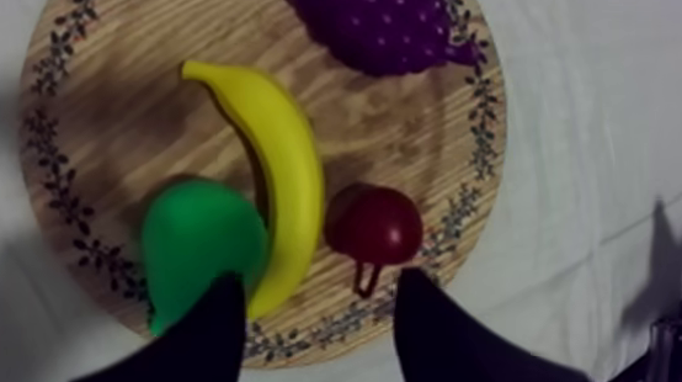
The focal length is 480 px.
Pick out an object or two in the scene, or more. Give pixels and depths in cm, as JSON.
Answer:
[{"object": "banana", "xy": [275, 196], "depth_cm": 26.2}, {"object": "wooden board", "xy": [134, 96], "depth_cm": 26.3}, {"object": "pear", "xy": [198, 244], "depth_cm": 23.0}, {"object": "small red fruit", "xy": [374, 223], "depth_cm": 27.6}]

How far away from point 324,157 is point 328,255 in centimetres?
6.4

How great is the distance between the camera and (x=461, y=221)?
329mm

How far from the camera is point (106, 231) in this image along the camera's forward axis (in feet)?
0.856

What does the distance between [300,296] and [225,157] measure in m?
0.101

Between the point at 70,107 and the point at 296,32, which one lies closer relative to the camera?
the point at 70,107

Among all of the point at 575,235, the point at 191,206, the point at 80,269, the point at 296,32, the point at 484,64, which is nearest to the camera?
the point at 191,206

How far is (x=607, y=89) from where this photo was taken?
38.5 centimetres

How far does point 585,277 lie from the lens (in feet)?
1.274

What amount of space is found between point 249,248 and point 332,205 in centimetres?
8.1

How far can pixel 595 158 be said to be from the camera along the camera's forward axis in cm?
38.3

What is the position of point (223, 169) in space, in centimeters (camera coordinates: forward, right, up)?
(28.6, -7.2, 1.3)

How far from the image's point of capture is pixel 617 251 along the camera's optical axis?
0.401 meters

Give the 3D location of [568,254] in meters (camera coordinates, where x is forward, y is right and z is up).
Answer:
(0.378, 0.198, -0.054)

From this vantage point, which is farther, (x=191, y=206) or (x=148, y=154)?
(x=148, y=154)

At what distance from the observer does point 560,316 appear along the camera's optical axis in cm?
38.3

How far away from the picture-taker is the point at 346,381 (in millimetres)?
324

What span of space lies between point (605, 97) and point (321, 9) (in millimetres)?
282
